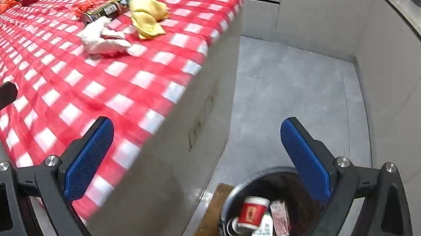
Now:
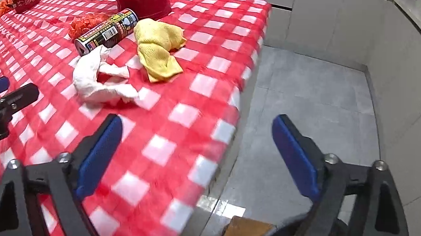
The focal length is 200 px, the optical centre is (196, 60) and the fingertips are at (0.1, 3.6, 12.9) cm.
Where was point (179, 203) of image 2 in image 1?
[153, 112]
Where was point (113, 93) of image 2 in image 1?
[112, 44]
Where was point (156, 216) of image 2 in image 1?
[135, 121]
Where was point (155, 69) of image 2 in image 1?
[144, 30]
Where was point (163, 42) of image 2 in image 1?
[151, 12]
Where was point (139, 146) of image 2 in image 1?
[128, 78]
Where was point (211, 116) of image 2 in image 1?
[183, 58]
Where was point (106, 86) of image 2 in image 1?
[108, 40]
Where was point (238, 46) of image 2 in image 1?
[211, 16]
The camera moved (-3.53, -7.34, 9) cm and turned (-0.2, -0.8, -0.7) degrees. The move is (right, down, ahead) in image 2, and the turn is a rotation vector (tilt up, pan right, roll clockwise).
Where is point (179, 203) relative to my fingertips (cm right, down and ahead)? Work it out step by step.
Same point in image 1: (153, 112)
Lens distortion: too large to triangulate
Depth by eye: about 15.7 cm
Right of the camera: about -1.6 cm
Down from the camera: about 13.8 cm
Offset = (right, down, depth) - fingertips = (-1.6, 13.8, 15.7) - (0.1, 3.6, 12.9) = (-1.7, 10.2, 2.8) cm
Is that point where the fingertips would close? no
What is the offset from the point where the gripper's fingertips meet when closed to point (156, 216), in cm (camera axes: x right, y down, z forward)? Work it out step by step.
Same point in image 1: (135, 121)
Lens distortion: too large to triangulate
Depth by eye: about 14.4 cm
Right of the camera: about -3.8 cm
Down from the camera: about 14.8 cm
Offset = (right, down, depth) - fingertips = (-3.8, 14.8, 14.4) - (0.1, 3.6, 12.9) = (-3.9, 11.2, 1.5) cm
Is that point where the fingertips would close? no
